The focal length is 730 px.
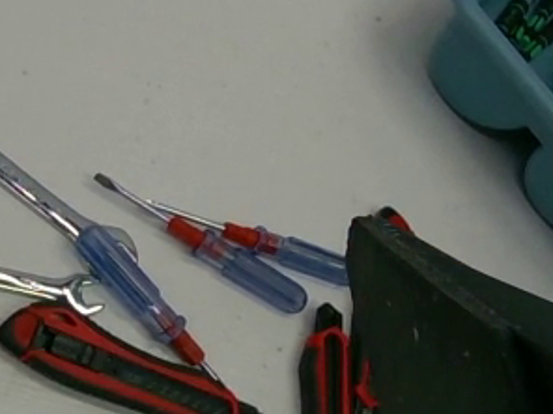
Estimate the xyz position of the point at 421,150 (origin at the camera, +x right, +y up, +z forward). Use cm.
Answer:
(11.3, 4.6, 60.7)

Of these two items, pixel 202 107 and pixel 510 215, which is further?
pixel 510 215

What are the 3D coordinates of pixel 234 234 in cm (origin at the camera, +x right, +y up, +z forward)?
(-2.8, -1.7, 47.6)

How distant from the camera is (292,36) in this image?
57.7cm

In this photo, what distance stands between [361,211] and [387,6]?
8.16 inches

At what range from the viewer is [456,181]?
0.616 m

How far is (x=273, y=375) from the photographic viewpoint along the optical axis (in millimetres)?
467

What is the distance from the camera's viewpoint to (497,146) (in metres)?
0.659

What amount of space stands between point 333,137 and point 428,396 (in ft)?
1.495

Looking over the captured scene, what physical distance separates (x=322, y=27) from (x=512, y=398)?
0.537 meters

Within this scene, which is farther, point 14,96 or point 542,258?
point 542,258

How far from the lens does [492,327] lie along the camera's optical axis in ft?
0.305

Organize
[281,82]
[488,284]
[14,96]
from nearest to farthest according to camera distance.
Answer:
[488,284] < [14,96] < [281,82]

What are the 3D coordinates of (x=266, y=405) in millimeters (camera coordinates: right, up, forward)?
(-8, -120, 458)

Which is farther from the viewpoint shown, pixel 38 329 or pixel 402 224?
pixel 402 224

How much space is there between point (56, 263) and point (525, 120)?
0.371m

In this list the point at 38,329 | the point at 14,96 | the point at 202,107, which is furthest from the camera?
the point at 202,107

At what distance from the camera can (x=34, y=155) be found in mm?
428

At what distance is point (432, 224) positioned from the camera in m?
0.585

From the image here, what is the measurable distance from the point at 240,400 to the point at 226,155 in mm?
161

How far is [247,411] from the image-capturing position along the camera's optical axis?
436 mm

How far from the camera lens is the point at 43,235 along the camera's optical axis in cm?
41.6
